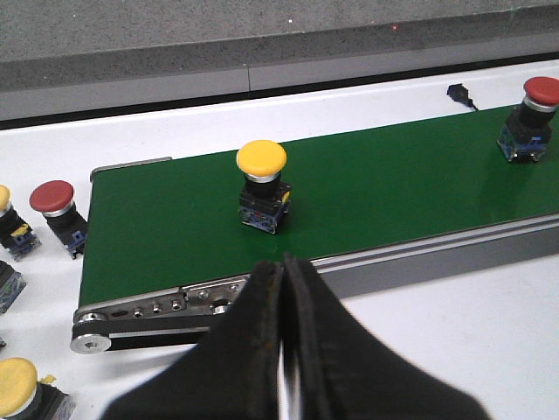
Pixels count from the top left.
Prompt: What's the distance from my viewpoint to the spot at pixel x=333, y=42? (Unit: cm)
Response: About 57.4 cm

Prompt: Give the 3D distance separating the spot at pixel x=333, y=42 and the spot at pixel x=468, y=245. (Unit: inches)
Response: About 13.0 in

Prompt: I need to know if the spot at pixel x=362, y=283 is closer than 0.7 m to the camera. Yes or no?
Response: Yes

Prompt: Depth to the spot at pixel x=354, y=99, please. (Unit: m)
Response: About 0.613 m

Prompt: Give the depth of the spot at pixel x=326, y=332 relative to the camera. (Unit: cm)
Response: About 7.9 cm

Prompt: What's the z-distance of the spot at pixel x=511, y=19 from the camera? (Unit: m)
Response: About 0.598 m

